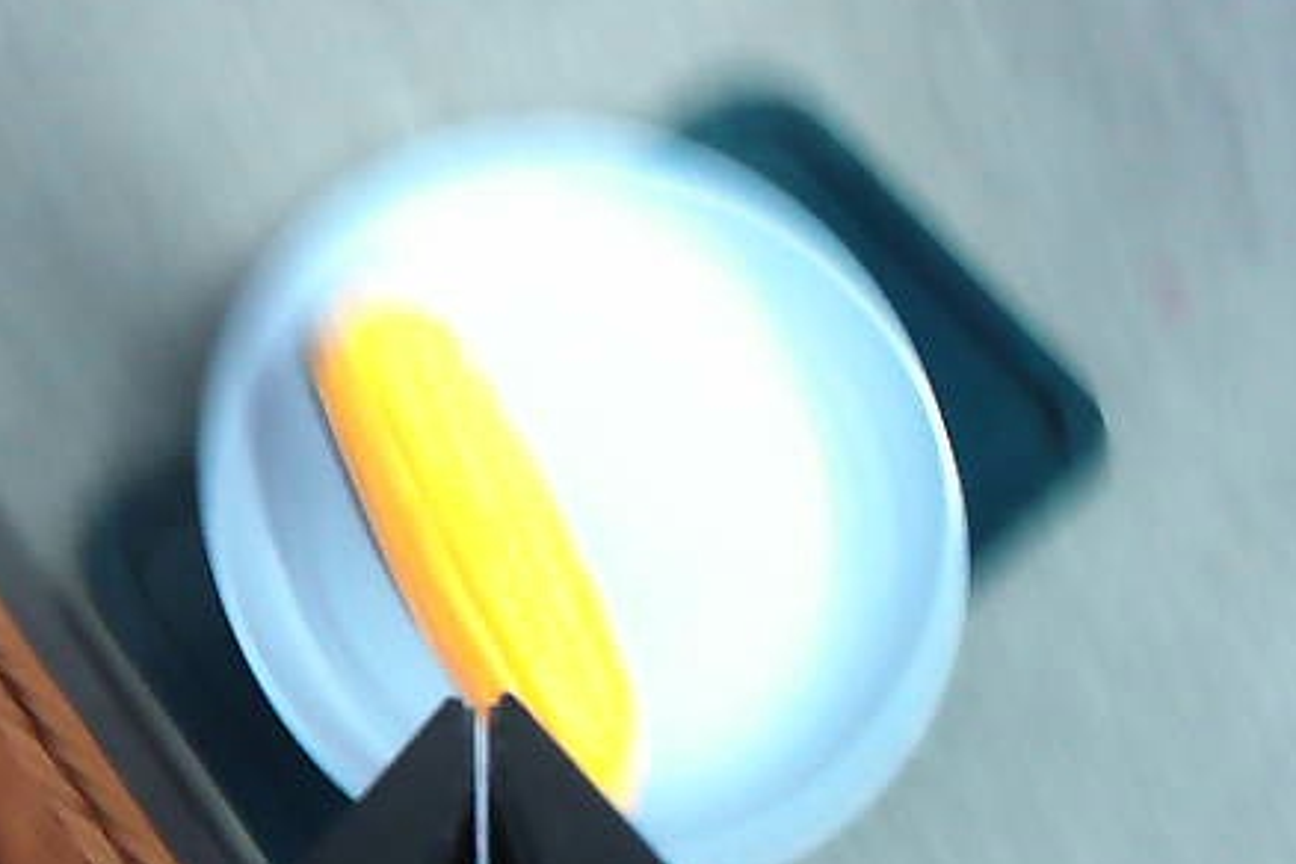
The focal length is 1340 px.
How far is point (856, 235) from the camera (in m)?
0.432
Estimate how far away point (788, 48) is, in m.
0.460
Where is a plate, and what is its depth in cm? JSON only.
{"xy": [788, 442], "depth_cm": 40.2}
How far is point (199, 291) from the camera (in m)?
0.409
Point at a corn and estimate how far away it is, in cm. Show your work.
Pixel: (477, 542)
Edges: (406, 598), (566, 523)
Span in the image = sqrt((566 - 406)^2 + (598 - 523)^2) = 177 px
Physical span: about 4.6 cm
Depth = focal length * physical span / span in the image = 1340 * 4.6 / 177 = 34.8 cm
